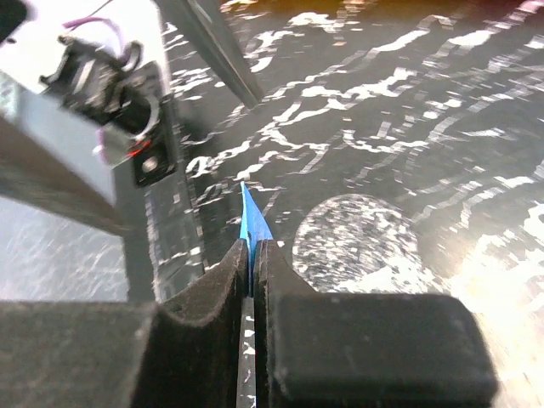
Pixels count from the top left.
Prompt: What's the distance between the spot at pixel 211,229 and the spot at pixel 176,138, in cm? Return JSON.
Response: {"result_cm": 14.6}

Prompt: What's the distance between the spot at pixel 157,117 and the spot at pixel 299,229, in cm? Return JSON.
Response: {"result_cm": 27.0}

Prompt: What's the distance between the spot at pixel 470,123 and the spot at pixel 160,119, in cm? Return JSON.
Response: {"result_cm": 38.5}

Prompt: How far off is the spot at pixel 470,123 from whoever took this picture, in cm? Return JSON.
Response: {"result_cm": 30.5}

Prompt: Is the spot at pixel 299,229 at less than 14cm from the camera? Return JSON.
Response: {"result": false}

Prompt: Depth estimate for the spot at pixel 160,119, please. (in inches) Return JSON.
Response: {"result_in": 18.7}

